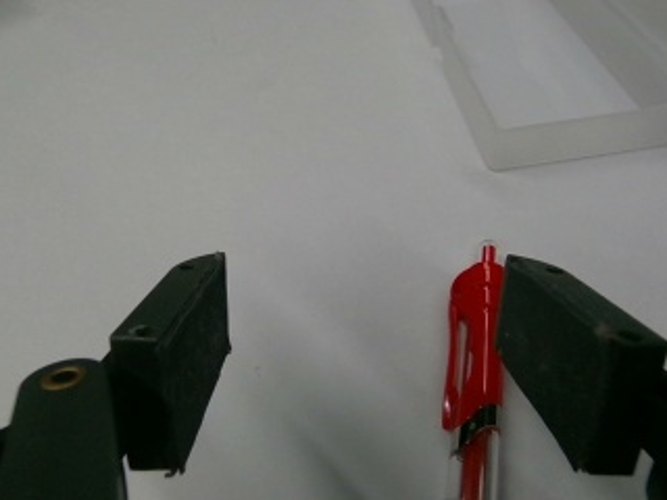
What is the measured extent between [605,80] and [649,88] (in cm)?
1.7

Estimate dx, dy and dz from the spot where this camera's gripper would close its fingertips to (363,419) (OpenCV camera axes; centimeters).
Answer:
(0.3, 4.1, 1.3)

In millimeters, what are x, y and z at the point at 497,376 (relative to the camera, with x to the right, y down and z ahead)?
(41, 32, 116)

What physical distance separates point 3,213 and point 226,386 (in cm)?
13.9

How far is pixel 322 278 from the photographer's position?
15.5 cm

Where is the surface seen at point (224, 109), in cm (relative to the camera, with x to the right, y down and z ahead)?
(-5.4, -6.9, 21.9)

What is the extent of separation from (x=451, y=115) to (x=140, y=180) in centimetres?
13.8

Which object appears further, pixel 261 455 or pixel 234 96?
pixel 234 96

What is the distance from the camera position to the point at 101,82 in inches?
9.82

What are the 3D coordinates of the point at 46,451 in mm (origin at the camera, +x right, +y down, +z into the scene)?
(-33, 23, 51)

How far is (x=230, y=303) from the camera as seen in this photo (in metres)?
0.152

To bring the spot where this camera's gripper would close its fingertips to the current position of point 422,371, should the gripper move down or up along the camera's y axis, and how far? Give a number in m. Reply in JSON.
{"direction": "down", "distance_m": 0.029}

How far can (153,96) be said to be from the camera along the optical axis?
0.766 ft

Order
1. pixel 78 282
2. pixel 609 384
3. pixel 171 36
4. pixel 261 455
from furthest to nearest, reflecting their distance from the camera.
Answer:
pixel 171 36 → pixel 78 282 → pixel 261 455 → pixel 609 384

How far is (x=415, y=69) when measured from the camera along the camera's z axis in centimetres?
22.0

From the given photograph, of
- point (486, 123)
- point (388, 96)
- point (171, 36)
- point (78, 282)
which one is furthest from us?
point (171, 36)

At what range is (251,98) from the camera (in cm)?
22.2

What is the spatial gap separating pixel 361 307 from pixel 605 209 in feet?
0.301

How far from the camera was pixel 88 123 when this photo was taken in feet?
0.741

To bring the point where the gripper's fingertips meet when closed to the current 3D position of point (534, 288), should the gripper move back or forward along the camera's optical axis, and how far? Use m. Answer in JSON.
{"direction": "back", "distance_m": 0.030}

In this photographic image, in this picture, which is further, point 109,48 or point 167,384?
point 109,48

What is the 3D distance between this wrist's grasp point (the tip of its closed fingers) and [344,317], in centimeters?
3.6

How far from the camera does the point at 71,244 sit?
17.7 cm

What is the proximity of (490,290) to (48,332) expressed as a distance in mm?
145

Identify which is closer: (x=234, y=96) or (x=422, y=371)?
(x=422, y=371)

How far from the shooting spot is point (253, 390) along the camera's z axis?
0.134 metres
